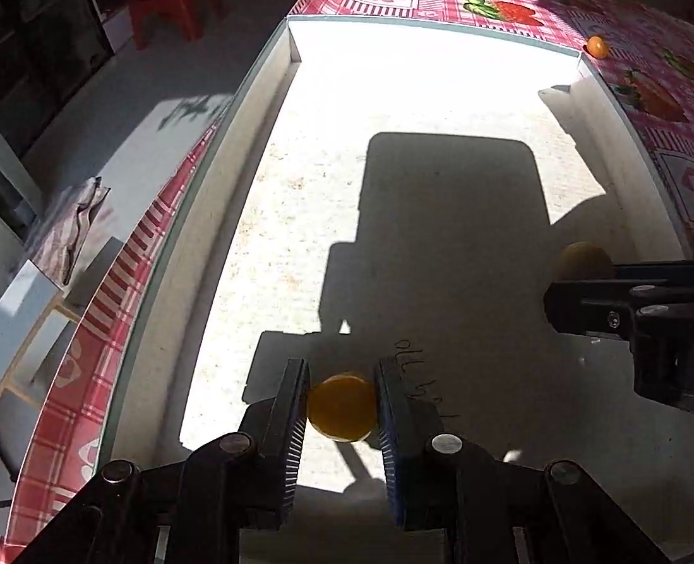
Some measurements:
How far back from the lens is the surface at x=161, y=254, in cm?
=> roughly 11.8 centimetres
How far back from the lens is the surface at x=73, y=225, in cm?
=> roughly 92.3 centimetres
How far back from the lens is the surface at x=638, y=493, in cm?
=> roughly 9.9 centimetres
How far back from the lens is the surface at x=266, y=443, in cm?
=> roughly 7.8 centimetres
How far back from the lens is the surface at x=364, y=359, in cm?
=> roughly 13.2 centimetres
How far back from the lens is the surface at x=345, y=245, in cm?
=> roughly 15.7 centimetres
